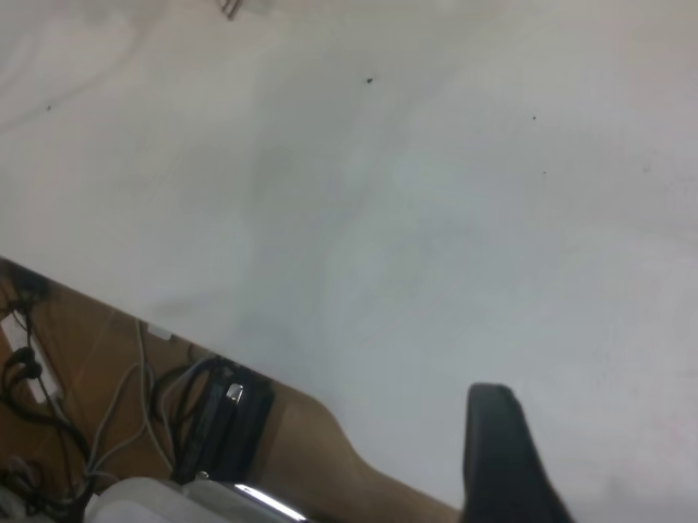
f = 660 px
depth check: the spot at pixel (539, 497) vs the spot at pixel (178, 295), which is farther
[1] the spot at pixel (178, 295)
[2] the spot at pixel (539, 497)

1

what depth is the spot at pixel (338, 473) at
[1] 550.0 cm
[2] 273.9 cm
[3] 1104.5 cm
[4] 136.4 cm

4

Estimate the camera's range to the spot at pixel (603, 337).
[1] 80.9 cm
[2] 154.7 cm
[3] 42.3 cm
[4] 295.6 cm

3

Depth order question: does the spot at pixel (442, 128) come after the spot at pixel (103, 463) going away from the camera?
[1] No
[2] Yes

1

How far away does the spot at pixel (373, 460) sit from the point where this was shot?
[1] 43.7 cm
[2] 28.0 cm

1

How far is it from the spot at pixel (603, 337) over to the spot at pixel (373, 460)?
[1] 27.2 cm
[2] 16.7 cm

2

